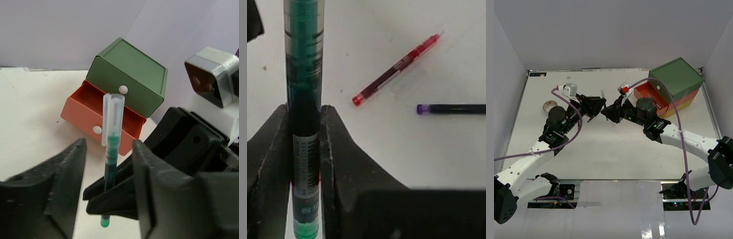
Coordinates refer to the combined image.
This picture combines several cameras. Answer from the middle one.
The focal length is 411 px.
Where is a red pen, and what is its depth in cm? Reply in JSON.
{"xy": [398, 68], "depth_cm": 42.8}
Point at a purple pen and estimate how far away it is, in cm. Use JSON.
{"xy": [482, 110], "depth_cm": 37.6}
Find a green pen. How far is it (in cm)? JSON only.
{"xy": [302, 22], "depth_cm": 9.7}
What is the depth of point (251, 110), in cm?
46.5
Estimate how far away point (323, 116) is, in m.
0.131
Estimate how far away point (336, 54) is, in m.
0.470
